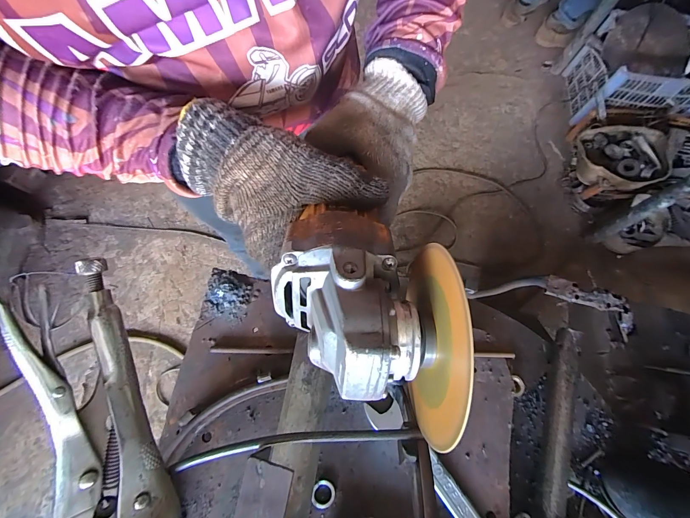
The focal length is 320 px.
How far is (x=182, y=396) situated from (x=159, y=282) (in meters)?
1.060

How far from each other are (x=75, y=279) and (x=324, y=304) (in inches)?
55.24

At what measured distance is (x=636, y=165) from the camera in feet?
3.609

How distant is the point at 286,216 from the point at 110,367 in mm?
130

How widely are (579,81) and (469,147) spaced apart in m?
0.529

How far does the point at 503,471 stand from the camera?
0.258m

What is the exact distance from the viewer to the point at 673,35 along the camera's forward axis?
49.92 inches

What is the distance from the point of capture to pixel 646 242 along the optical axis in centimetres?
114.0

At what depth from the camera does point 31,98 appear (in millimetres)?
213

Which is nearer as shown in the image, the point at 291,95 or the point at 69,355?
the point at 291,95

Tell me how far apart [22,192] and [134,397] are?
156.2 centimetres

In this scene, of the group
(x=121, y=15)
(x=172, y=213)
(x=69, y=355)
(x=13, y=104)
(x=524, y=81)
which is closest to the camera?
(x=121, y=15)

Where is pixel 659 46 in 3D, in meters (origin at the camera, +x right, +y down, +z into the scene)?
(1.249, -0.841, 1.267)

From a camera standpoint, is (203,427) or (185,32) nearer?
(185,32)

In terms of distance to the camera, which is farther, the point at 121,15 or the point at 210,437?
the point at 210,437

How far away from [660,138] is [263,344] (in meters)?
1.507

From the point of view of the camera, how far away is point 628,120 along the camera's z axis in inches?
47.50

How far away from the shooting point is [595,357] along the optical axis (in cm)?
32.5

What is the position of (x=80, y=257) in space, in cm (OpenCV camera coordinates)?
(-100.3, -0.7, 121.3)

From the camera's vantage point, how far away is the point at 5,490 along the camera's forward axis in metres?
0.972

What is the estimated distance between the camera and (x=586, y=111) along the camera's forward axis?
1.268m

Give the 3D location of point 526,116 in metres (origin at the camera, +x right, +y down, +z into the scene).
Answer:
(0.792, -0.621, 1.392)

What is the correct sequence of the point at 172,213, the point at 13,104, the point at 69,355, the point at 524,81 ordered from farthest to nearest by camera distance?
the point at 524,81, the point at 172,213, the point at 69,355, the point at 13,104
